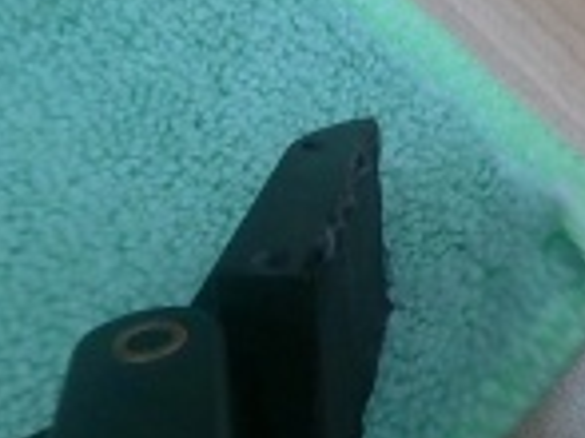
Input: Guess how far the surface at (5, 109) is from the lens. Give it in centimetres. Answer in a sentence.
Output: The surface at (5, 109) lies at roughly 11.1 cm from the camera.
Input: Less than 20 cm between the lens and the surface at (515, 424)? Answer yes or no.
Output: Yes.
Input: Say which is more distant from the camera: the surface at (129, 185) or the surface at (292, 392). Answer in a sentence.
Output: Of the surface at (129, 185) and the surface at (292, 392), the one sitting further away is the surface at (129, 185).
